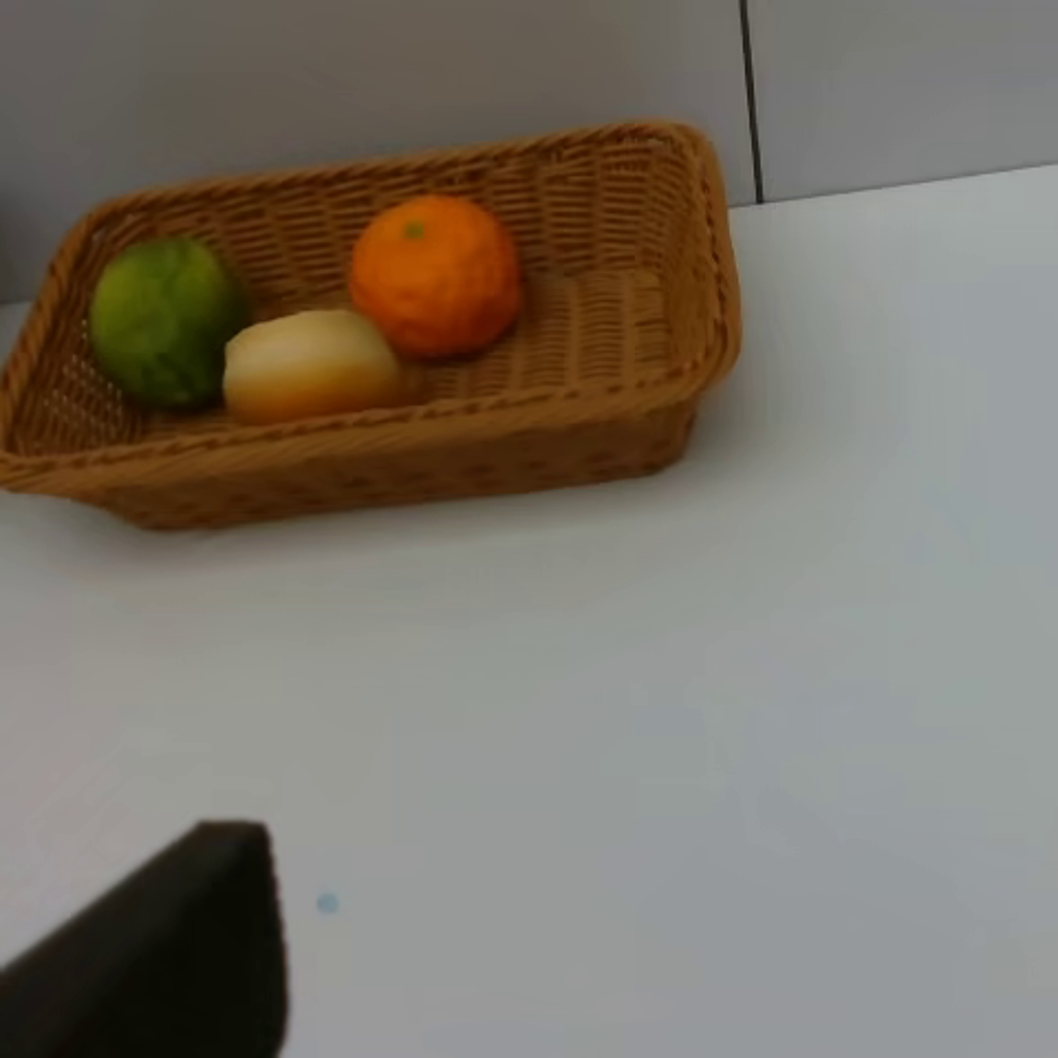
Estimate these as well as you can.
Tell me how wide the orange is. 7.2 centimetres
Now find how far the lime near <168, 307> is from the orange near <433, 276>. 10.8 centimetres
